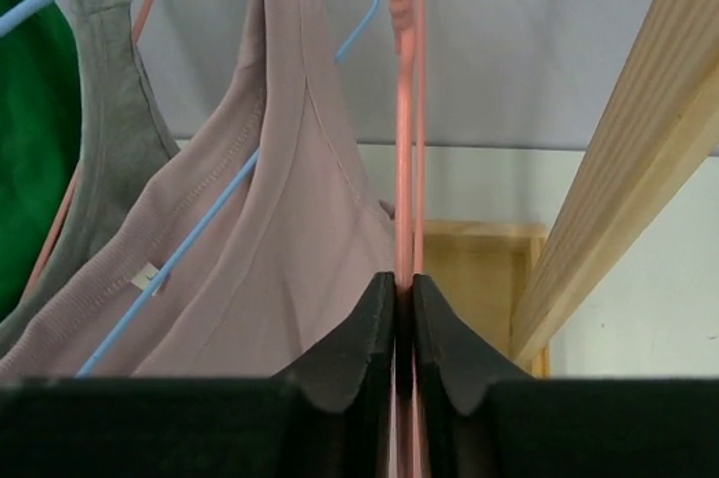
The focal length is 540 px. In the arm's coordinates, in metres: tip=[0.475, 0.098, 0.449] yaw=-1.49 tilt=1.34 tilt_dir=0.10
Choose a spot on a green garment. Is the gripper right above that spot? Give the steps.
Green garment: pixel (21, 104)
Going straight down, the gripper lands at: (402, 283)
Offset right in the picture: about -0.184 m
Offset up in the picture: about 0.109 m
Picture right, in the arm's axes = (cos(yaw), sin(yaw)) = (cos(-1.49), sin(-1.49)) = (0.081, -0.997)
Picture up, in the arm's axes = (-sin(yaw), cos(yaw)) = (0.997, 0.081)
Move = offset right * picture right + offset up * picture up = -0.184 * (0.081, -0.997) + 0.109 * (0.997, 0.081) = (0.094, 0.192) m
New position = tip + move = (0.475, 0.098) + (0.094, 0.192) = (0.569, 0.290) m
Length of the move = sqrt(0.094^2 + 0.192^2) = 0.214 m
Lined up (within 0.02 m)? 0.214 >= 0.02, so no
